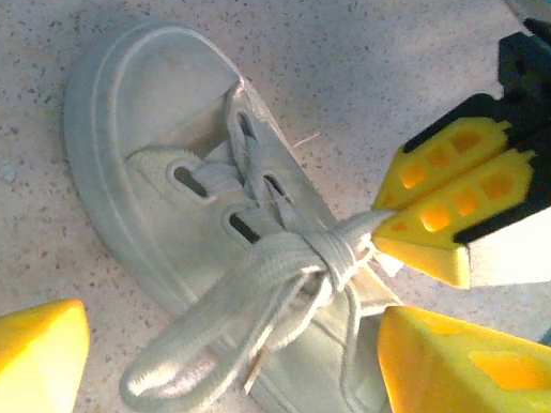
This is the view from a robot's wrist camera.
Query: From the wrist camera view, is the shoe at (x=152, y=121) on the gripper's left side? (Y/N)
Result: Y
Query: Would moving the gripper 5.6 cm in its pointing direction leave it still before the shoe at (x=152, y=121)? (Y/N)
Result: Y
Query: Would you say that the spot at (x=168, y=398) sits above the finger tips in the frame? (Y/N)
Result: N
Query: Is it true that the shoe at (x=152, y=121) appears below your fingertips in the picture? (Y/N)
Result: N
